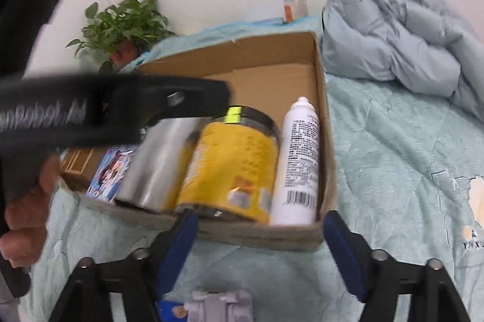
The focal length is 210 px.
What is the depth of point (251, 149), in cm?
17.8
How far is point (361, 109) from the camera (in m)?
0.275
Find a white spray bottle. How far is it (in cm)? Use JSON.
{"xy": [300, 161], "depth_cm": 19.4}
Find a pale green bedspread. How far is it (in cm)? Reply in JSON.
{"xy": [395, 175], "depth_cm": 20.1}
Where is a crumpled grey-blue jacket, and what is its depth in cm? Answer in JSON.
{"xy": [411, 45], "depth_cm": 23.7}
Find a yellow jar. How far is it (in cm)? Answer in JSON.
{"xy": [233, 164], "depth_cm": 16.5}
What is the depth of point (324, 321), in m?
0.135
